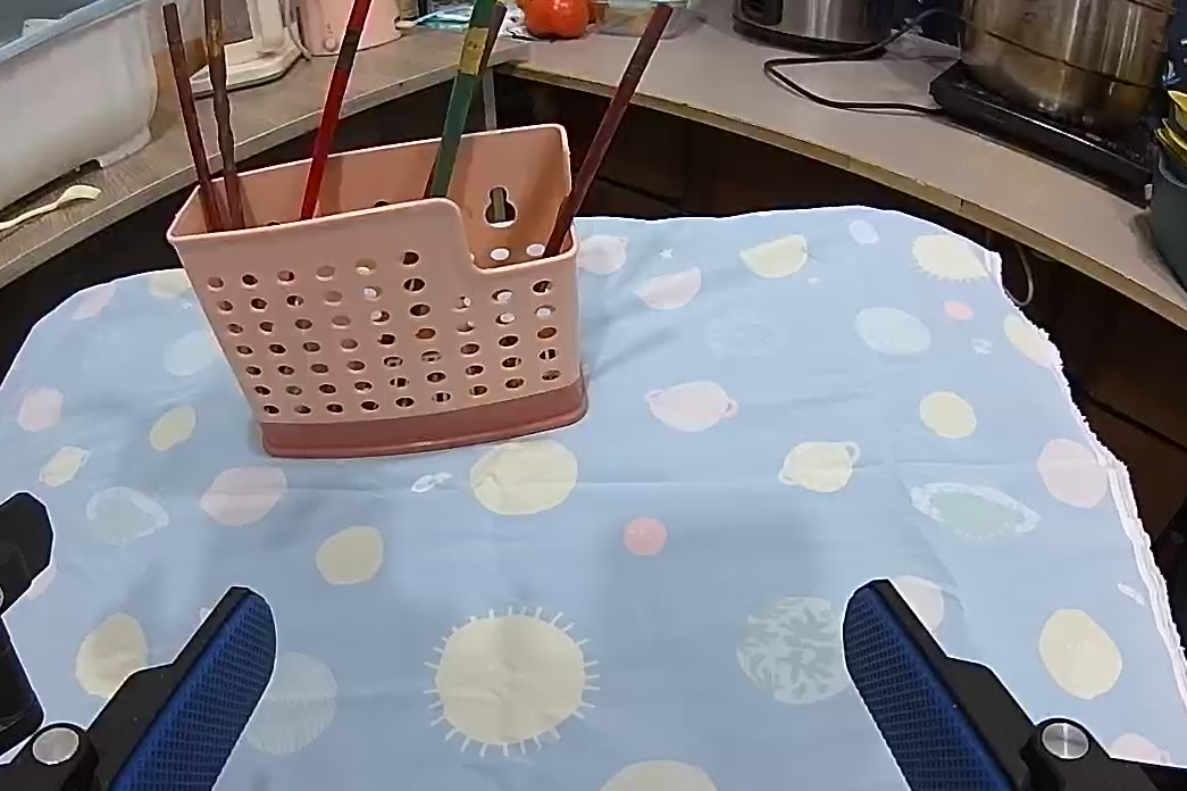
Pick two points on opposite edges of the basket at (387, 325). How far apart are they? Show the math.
Physical span ≈ 16.0 cm
Edge pixels: (362, 150), (404, 452)
Span in the image = √((404 − 362)² + (452 − 150)²) = 305 px
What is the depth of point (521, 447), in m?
0.37
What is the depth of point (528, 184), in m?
0.34
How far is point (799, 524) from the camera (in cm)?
31.8
